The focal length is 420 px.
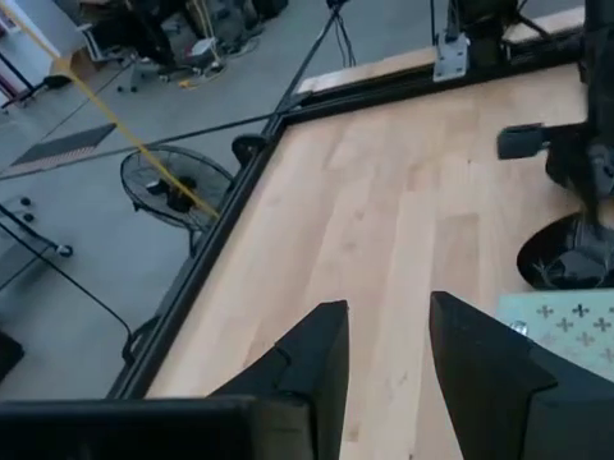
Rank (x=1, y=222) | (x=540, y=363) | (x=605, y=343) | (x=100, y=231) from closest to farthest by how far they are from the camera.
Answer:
(x=540, y=363), (x=605, y=343), (x=100, y=231), (x=1, y=222)

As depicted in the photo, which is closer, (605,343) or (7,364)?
(605,343)

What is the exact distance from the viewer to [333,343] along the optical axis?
0.08 metres

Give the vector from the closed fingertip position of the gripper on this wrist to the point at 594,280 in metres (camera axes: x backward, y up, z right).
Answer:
(-0.204, -0.021, 0.212)

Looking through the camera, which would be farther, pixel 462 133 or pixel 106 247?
pixel 106 247

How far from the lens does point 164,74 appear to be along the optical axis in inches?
201.77

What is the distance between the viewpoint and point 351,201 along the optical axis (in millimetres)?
553

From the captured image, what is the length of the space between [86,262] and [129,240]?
30.9 cm

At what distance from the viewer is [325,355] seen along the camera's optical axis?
0.232ft

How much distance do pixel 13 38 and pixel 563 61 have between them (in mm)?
6941

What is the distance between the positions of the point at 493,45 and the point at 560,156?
38.8cm

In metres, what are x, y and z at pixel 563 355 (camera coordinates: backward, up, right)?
(-0.181, -0.059, 0.120)

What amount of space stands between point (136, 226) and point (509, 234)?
2659mm

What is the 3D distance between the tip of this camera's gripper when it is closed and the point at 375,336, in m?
0.30

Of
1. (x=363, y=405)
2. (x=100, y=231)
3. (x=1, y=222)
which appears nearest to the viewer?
(x=363, y=405)

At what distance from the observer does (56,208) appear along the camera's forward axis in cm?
352.8

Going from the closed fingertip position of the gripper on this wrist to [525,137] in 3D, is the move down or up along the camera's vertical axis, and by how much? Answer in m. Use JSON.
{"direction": "up", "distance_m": 0.090}

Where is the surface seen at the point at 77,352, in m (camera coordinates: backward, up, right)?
(-2.082, -0.588, -1.097)

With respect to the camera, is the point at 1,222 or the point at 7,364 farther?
the point at 1,222

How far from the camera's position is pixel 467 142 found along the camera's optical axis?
1.754 ft

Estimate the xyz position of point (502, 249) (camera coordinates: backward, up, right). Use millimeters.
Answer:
(-397, -20, 195)

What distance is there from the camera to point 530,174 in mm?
449

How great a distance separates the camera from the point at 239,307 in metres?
0.50

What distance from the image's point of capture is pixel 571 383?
56 mm

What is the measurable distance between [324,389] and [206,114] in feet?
12.64

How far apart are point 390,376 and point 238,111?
10.884ft

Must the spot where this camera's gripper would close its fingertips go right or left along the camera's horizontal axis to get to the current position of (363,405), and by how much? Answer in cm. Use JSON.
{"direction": "right", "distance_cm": 2.9}
